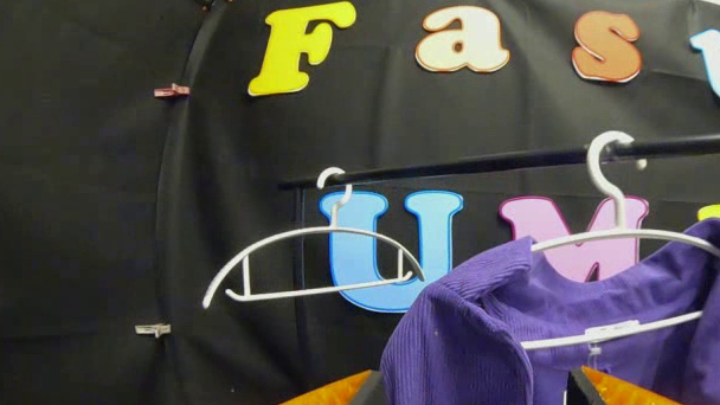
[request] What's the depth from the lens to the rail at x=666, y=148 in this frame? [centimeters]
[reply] 20 centimeters
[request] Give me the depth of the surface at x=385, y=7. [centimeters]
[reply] 88 centimeters
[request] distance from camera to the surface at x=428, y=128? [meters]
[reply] 0.84 meters
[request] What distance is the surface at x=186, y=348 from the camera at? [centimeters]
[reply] 96 centimeters
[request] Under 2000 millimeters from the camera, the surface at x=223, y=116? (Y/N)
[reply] Y
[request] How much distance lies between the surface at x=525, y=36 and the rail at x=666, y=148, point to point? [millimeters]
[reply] 756 millimeters
